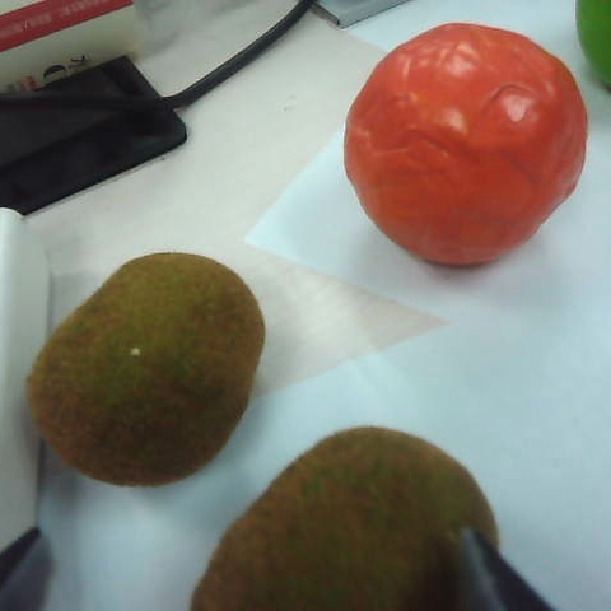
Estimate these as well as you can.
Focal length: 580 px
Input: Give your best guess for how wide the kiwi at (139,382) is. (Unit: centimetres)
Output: 6.7
